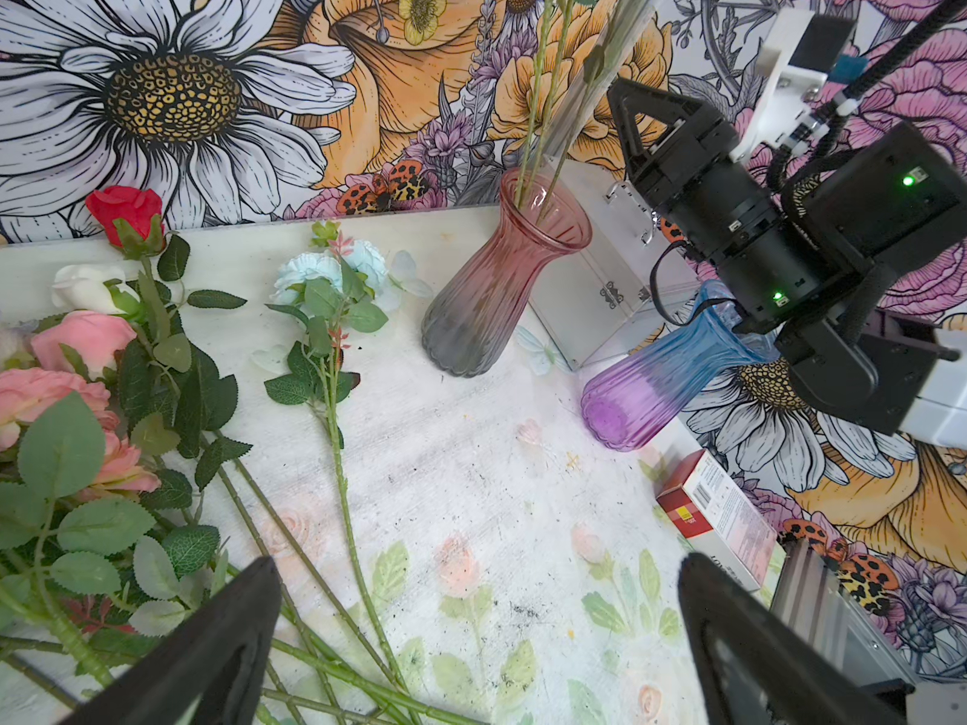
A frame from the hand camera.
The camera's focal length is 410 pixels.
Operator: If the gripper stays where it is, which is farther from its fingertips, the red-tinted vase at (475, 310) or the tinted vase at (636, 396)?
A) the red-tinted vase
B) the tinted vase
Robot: B) the tinted vase
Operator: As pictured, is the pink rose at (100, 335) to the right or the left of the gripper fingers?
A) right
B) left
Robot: B) left
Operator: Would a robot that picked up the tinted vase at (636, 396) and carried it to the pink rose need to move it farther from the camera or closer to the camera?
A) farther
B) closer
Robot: B) closer
